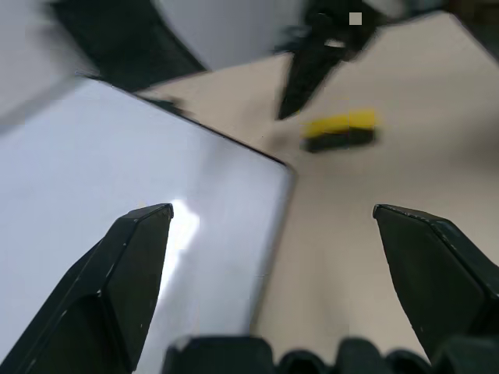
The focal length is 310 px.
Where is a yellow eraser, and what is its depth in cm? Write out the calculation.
Location: (364, 120)
Edges: (305, 128), (376, 118)
Size in pixels = sqrt((376 - 305)**2 + (128 - 118)**2) = 72 px
Physical size ~ 6.8 cm
Distance from the camera = focal length * physical size / size in pixels = 310 * 6.8 / 72 = 29.3 cm
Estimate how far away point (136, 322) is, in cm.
7.0
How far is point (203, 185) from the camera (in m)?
0.224
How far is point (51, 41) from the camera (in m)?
0.791
